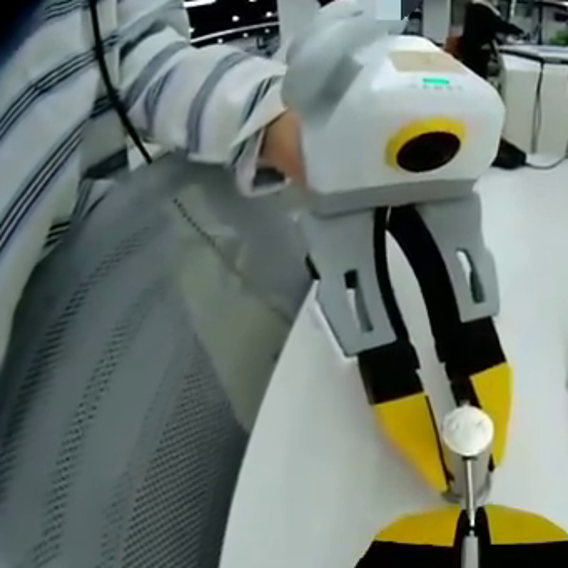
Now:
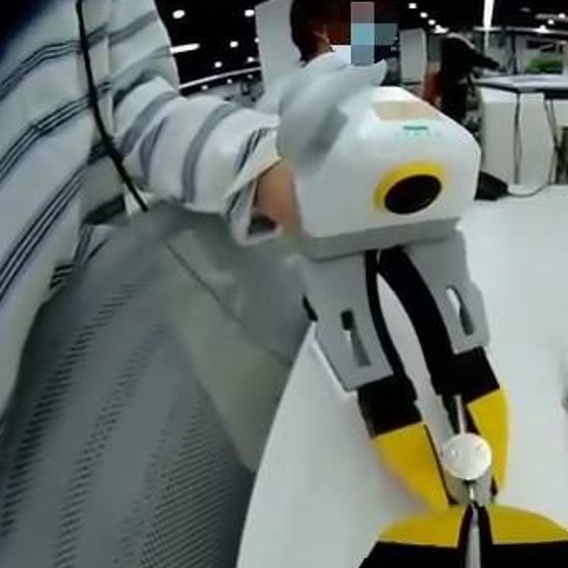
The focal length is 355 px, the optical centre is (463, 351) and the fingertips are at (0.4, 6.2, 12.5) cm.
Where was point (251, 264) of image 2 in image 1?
[255, 218]
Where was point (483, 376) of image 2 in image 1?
[490, 348]
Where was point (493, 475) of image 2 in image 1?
[492, 452]
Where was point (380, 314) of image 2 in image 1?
[386, 276]
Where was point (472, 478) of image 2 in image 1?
[470, 454]
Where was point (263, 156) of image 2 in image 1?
[271, 104]
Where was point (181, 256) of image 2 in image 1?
[184, 207]
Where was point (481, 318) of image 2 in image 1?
[493, 286]
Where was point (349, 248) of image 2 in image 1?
[357, 204]
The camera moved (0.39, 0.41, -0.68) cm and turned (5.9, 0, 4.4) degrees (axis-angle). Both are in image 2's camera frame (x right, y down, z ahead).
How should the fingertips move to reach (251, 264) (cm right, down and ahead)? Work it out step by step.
Same point in image 1: (255, 218)
Lens distortion: too large to triangulate
Depth ≈ 25.0 cm
Right of the camera ≈ -17.6 cm
Down from the camera ≈ -7.2 cm
Offset = (right, down, depth) - fingertips = (-17.6, -7.2, 25.0) - (0.4, 6.2, 12.5) = (-18.0, -13.4, 12.5) cm
Between the fingers? no
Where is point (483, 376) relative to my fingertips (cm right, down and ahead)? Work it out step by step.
Same point in image 1: (490, 348)
Lens distortion: small
Corrected for the turn = (490, 348) rotated by (-5.9, 0, -4.4) degrees = (491, 383)
Shift in x = 491 - 483 = 8 px, too small to triangulate
Depth ≈ 16.4 cm
Right of the camera = (x - centre x) × depth / focal length = (483 - 463) × 16.4 / 355 = 0.9 cm
Down from the camera = (y - centre y) × depth / focal length = (376 - 351) × 16.4 / 355 = 1.2 cm
Offset = (right, down, depth) - fingertips = (0.9, 1.2, 16.4) - (0.4, 6.2, 12.5) = (0.5, -5.0, 3.9) cm
Between the fingers? no
